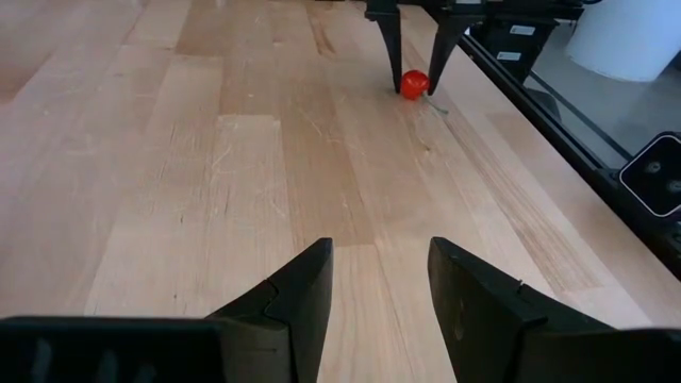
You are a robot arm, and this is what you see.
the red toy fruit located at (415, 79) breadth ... 2.4 cm.
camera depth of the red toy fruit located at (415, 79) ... 31.1 cm.
